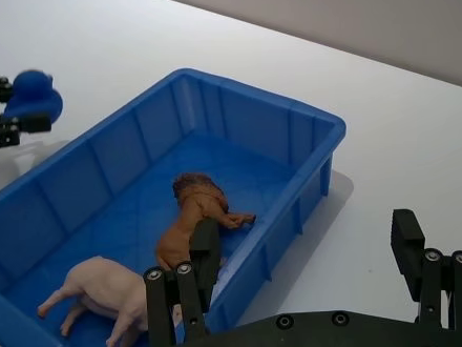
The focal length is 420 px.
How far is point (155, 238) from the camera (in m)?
0.33
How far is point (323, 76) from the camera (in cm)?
51.8
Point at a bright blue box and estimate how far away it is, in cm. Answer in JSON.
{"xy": [100, 198], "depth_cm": 34.9}
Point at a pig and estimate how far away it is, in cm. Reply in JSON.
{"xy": [107, 289], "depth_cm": 25.8}
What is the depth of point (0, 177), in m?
0.39
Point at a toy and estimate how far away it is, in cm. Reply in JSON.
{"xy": [201, 198], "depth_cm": 32.2}
